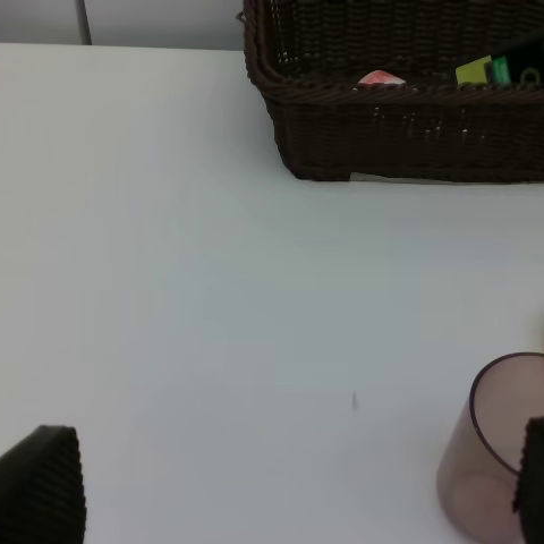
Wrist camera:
After a vertical flip of this frame, where would the dark basket @ 432,129 appear: right or left?
=> right
Which direction, right or left, do you sweep the translucent cup to get it farther from the gripper, as the camera sees it?
=> right
Sliding the camera sideways to centre the dark basket @ 432,129, which way should it move, left or right?
=> right
